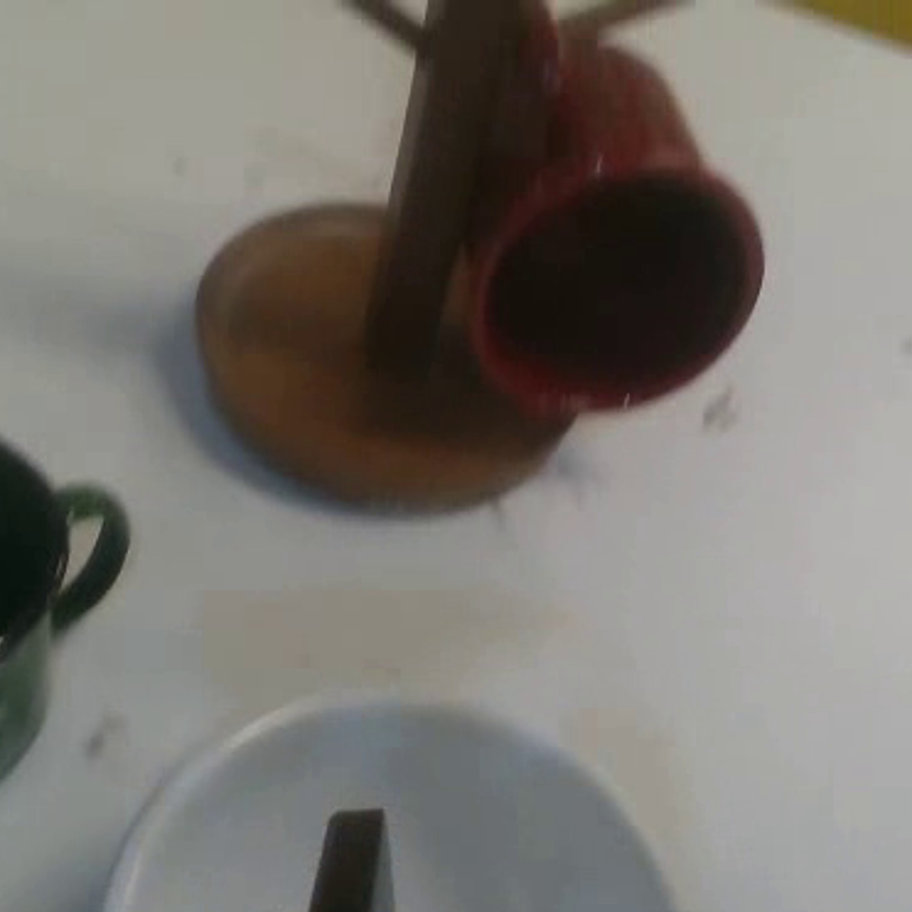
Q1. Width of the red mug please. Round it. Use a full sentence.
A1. The red mug has a width of 4 inches.

